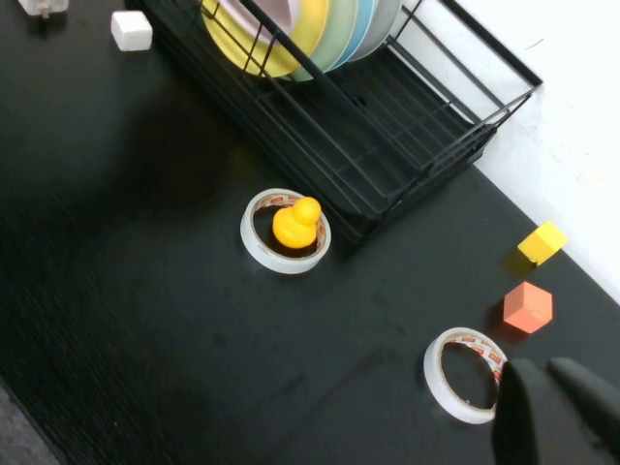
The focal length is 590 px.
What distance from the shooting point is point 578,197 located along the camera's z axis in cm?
75.7

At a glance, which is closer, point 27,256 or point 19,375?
point 19,375

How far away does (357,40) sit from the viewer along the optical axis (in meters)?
0.664

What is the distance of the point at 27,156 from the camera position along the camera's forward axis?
540 mm

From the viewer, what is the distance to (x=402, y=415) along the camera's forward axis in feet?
1.793

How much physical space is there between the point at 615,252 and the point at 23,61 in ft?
2.371

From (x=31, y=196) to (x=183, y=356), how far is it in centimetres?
19.6

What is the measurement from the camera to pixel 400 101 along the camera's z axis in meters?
0.788

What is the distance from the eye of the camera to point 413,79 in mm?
823

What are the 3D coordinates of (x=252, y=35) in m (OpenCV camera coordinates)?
(-0.063, -0.238, 0.670)

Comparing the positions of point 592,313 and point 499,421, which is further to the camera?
point 592,313

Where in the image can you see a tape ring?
(465, 376)

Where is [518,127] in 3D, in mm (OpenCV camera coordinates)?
(274, -153, 769)

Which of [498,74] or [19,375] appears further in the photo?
[498,74]

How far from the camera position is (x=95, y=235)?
20.63 inches

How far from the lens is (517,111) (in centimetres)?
75.9

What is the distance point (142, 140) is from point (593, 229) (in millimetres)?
565

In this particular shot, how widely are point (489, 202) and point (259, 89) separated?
1.080ft
